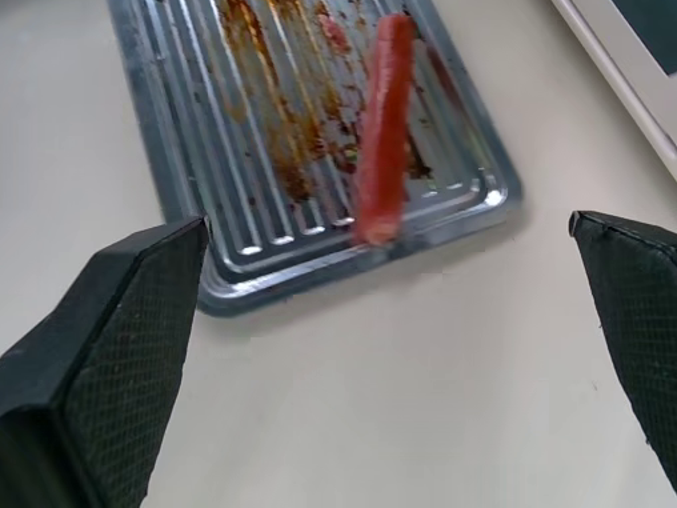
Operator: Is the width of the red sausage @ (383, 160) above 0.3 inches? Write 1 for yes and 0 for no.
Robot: 1
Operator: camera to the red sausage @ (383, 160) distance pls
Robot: 8.5 inches
